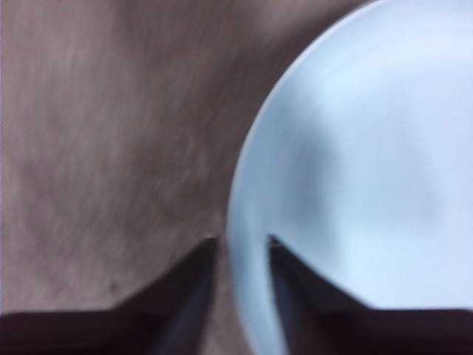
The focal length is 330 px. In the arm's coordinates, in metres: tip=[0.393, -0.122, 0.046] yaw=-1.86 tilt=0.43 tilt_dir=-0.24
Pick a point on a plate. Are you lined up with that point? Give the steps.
Plate: pixel (355, 170)
Spot straight below the gripper: (245, 252)
Gap right in the image ≈ 0.051 m
Gap up in the image ≈ 0.035 m
Image right, in the arm's axes = (cos(yaw), sin(yaw)) = (cos(-1.86), sin(-1.86)) = (-0.285, -0.958)
Image up, in the arm's axes = (-sin(yaw), cos(yaw)) = (0.958, -0.285)
Move = gap right * image right + gap up * image up = 0.051 * (-0.285, -0.958) + 0.035 * (0.958, -0.285) = (0.019, -0.059) m
New position = tip + move = (0.393, -0.122) + (0.019, -0.059) = (0.412, -0.181) m
Length of the move = sqrt(0.019^2 + (-0.059)^2) = 0.062 m
Lined up (within 0.02 m)? 0.062 >= 0.02, so no
